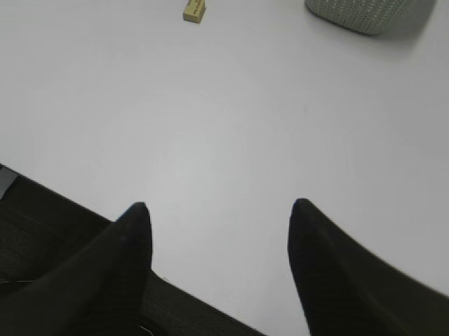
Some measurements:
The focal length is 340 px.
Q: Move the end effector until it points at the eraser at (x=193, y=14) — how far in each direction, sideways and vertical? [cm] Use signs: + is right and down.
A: -2.9, -5.5
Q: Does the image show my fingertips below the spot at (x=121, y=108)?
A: yes
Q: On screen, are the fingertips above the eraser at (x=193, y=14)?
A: no
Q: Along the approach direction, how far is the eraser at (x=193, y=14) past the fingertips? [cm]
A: 37.2
